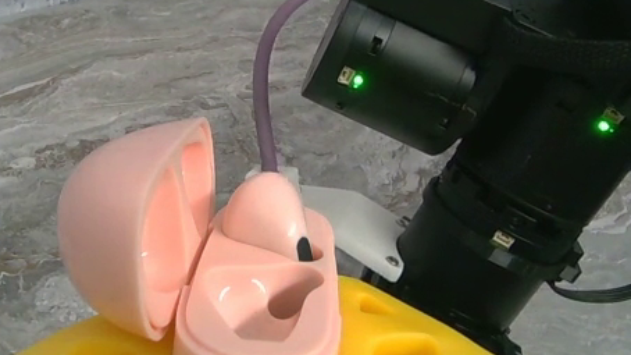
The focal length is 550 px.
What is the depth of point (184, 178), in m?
0.082
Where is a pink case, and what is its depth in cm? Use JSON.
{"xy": [255, 311], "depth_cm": 7.5}
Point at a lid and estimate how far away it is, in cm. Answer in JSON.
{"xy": [138, 199], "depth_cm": 6.6}
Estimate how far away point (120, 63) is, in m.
0.515
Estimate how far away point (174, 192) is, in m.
0.076
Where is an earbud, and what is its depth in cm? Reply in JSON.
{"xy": [264, 216], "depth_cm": 8.5}
